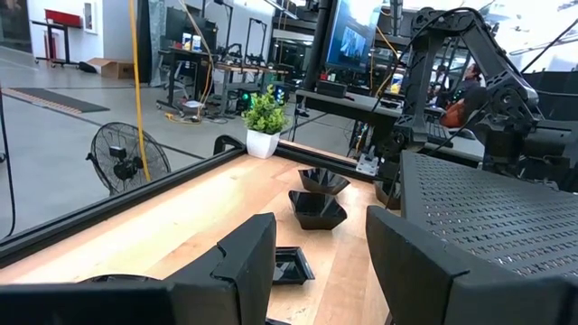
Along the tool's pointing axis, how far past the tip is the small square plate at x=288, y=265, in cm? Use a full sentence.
In the gripper's forward direction, the gap from the tips to the small square plate at x=288, y=265 measures 21 cm.
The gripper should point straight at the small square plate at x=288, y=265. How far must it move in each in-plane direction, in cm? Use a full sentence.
The lateral and vertical move bringing the gripper in line with the small square plate at x=288, y=265 is 1 cm left and 19 cm down.
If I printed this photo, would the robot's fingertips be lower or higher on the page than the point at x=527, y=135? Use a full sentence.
In the photo, the robot's fingertips appear lower than the point at x=527, y=135.
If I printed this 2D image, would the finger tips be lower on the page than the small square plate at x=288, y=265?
No.
